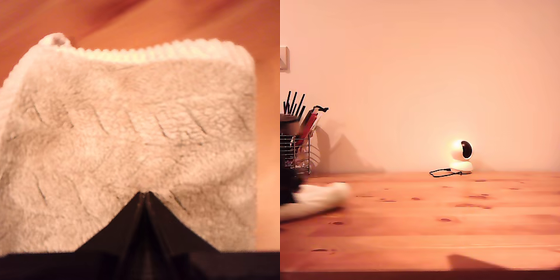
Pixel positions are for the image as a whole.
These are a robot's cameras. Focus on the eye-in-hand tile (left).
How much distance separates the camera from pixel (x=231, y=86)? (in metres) The depth is 0.13 m.
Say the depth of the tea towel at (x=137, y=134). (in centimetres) Approximately 14 cm.
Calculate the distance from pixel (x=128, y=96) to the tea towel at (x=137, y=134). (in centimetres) roughly 2 cm
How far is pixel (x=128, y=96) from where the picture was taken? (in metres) I'd estimate 0.15 m.
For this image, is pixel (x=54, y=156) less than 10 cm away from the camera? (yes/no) no
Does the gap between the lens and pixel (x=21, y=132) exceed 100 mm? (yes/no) yes
